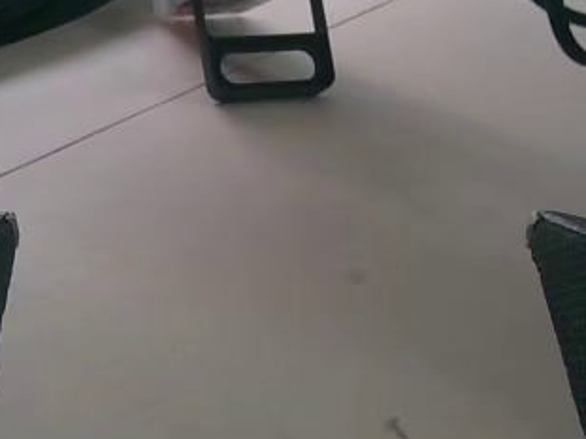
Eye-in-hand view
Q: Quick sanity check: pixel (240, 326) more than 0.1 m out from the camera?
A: yep
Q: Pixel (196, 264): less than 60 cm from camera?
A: yep
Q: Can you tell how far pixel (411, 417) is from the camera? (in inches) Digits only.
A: 9.8
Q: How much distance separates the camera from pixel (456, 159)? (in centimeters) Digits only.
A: 40.2
